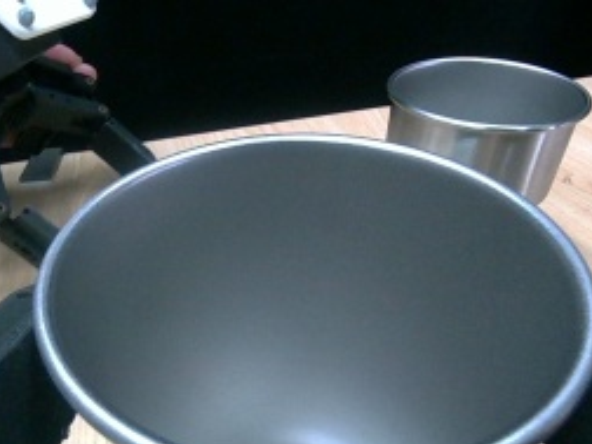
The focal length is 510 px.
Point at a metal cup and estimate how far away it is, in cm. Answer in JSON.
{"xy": [489, 111], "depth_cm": 23.9}
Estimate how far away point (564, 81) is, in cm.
21.0
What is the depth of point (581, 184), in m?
0.307
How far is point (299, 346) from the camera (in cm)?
14.0
